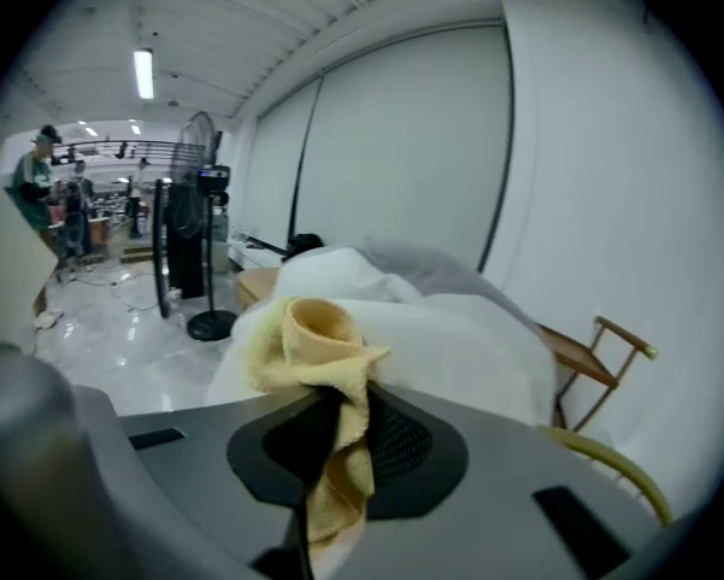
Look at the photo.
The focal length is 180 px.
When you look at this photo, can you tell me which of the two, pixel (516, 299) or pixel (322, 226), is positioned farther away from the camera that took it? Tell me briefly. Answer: I think pixel (322, 226).
